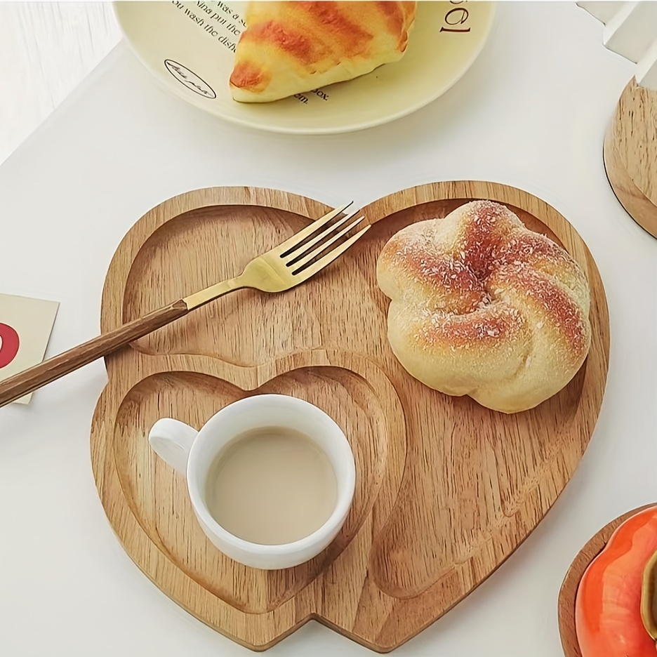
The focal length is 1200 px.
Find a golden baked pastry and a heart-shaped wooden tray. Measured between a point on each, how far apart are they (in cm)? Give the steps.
Golden baked pastry: pixel (486, 306), depth ≈ 56.4 cm
Heart-shaped wooden tray: pixel (347, 371), depth ≈ 57.6 cm
Gap in the image plane ≈ 7.2 cm
Depth gap = 57.6 - 56.4 = 1.2 cm
Straight-line distance = √(gap in the image plane² + depth gap²) = √(7.2² + 1.2²) = 7.3 cm
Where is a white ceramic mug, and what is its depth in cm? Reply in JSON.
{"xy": [221, 434], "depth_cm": 51.6}
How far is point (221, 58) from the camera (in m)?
0.669
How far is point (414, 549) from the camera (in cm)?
54.2
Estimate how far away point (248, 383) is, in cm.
56.8
